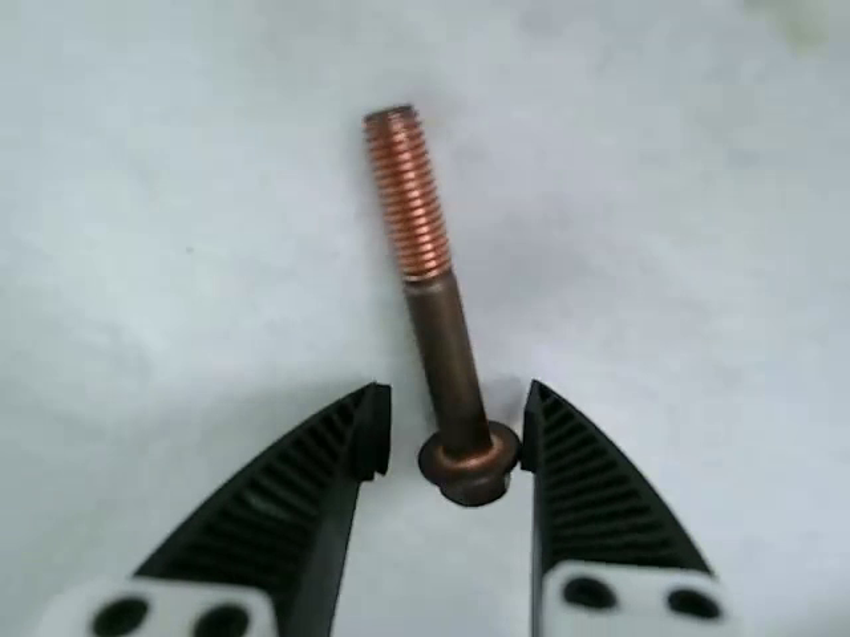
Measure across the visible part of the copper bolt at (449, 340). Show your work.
Actual size ≈ 7.8 cm
Edge pixels: (411, 106), (477, 506)
Size in pixels = √((477 - 411)² + (506 - 106)²) = 405 px
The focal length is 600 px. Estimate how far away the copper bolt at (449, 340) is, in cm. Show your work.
Depth = focal length × actual size / size in pixels = 600 × 7.8 / 405 = 11.6 cm
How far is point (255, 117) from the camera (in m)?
0.103
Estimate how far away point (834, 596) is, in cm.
16.5
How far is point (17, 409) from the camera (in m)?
0.123
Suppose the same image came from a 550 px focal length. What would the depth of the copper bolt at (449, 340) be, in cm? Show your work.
Depth = focal length × actual size / size in pixels = 550 × 7.8 / 405 = 10.6 cm
